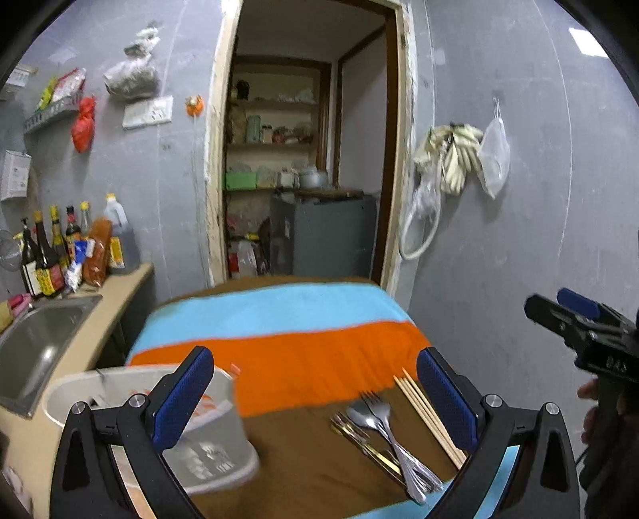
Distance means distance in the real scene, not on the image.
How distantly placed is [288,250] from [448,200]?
84.6cm

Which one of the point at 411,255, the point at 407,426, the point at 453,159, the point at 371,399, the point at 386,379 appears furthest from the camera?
the point at 411,255

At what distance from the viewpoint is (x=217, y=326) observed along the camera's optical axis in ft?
1.329

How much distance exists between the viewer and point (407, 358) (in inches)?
14.85

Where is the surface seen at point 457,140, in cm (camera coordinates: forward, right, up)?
(62.9, 47.5, 46.1)

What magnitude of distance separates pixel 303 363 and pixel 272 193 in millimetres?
1826

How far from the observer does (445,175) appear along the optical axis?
2.287 ft

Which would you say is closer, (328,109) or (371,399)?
(371,399)

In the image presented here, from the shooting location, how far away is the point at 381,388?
313 millimetres

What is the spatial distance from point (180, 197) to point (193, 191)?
0.048 meters

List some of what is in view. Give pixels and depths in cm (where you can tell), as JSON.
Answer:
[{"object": "steel sink", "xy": [36, 343]}, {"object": "doorway", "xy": [308, 160], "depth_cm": 201.5}, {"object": "grey utensil holder", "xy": [208, 443], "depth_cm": 14.2}, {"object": "striped cloth", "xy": [288, 359], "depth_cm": 35.8}]

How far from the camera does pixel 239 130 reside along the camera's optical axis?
5.422 ft

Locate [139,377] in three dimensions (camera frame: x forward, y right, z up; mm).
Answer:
(166, -157, -89)

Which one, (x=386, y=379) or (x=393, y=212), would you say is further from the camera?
(x=393, y=212)

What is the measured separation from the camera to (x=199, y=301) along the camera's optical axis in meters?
0.478

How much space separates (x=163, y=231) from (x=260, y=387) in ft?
2.097

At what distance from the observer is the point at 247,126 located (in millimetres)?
1679

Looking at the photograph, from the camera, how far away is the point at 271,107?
1713 mm
